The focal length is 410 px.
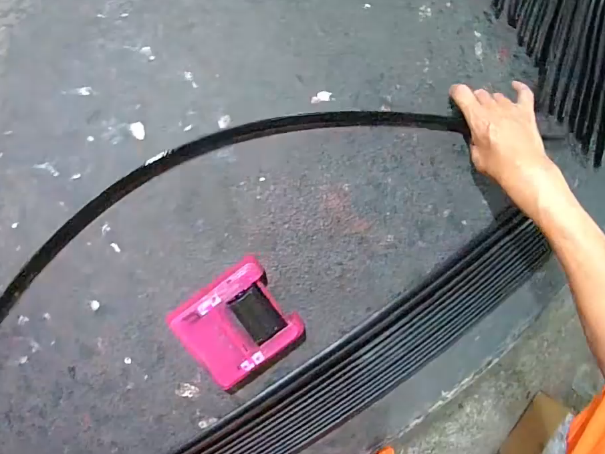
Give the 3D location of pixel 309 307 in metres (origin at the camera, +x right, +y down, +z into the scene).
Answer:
(0.009, 0.087, 0.442)

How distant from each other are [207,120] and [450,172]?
0.29 meters

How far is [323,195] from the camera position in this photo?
1.484ft

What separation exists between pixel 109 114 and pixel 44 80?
0.342 ft

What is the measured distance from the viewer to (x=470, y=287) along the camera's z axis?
0.47 meters

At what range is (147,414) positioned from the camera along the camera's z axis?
39.7 cm

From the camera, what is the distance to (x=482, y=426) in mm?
1468

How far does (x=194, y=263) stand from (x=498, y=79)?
18.59 inches

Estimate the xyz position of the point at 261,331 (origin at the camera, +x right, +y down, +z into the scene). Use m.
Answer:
(-0.040, 0.103, 0.400)

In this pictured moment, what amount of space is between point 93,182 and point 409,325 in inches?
15.20

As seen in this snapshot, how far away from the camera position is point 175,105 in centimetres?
42.9

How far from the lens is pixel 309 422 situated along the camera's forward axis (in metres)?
0.42

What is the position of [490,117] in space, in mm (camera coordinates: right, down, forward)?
(207, -124, 404)

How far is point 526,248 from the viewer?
490 mm

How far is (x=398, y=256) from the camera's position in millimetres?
462

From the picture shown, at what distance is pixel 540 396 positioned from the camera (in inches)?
59.58

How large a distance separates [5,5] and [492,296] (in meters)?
0.74

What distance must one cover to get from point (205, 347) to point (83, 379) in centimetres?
15.3
